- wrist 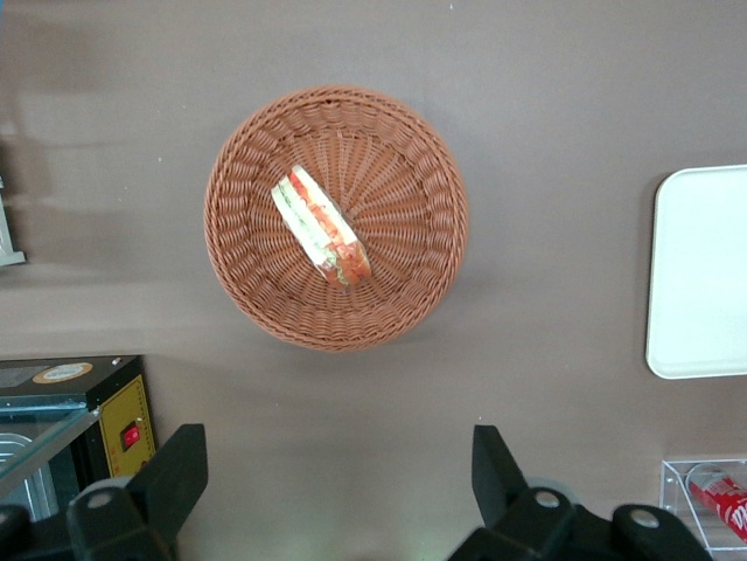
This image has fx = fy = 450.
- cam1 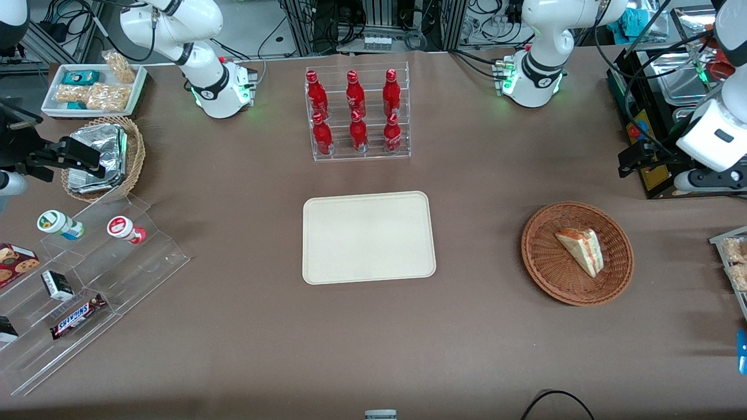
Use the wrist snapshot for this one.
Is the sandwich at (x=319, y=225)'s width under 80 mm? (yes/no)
yes

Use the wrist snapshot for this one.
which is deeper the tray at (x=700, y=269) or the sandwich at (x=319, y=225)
the tray

